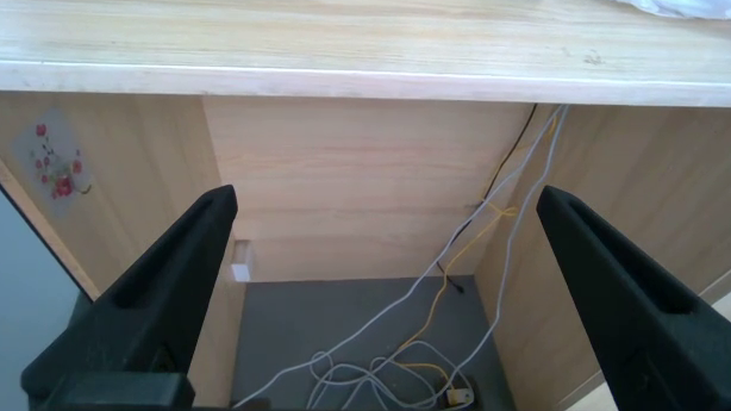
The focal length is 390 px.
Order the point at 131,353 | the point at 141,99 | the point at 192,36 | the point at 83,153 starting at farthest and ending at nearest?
1. the point at 141,99
2. the point at 83,153
3. the point at 192,36
4. the point at 131,353

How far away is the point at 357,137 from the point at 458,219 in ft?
1.311

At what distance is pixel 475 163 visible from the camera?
93.9cm

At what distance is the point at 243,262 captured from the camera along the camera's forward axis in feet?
3.470

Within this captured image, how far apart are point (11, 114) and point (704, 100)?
0.556m

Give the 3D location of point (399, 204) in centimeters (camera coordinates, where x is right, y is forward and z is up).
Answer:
(8.4, 101.6, -0.2)

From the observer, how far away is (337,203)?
3.246ft

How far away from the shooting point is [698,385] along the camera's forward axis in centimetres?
7.1

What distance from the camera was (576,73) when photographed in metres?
0.283

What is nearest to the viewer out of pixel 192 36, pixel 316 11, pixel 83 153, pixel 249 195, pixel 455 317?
pixel 192 36

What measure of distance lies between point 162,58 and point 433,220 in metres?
0.890

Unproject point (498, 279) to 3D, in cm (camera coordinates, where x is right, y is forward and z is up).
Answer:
(37.0, 110.8, -21.1)

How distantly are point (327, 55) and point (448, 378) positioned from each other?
1001mm

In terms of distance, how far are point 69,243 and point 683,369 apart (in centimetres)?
51.6

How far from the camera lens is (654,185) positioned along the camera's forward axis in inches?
24.65

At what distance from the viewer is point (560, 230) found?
12.3cm

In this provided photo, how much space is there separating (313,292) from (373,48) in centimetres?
98.1

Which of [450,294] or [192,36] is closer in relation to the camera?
[192,36]

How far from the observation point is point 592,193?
752 mm

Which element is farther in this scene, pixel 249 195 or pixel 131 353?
pixel 249 195

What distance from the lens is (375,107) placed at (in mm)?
809

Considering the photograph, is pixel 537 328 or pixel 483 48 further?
pixel 537 328

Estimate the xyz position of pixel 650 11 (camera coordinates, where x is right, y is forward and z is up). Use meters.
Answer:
(0.266, 0.377, 0.182)
